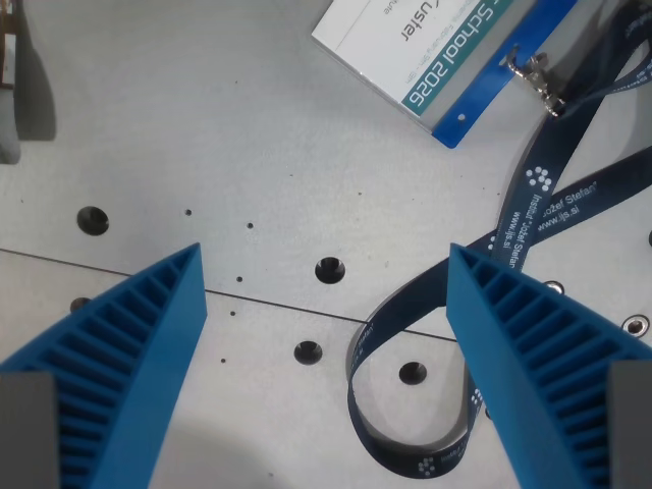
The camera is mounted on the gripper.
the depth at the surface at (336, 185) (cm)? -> 34.8
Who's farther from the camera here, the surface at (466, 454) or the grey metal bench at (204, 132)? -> surface at (466, 454)
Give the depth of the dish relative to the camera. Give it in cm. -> Not in this picture.
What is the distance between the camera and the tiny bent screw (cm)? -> Can't see any tiny bent screw.
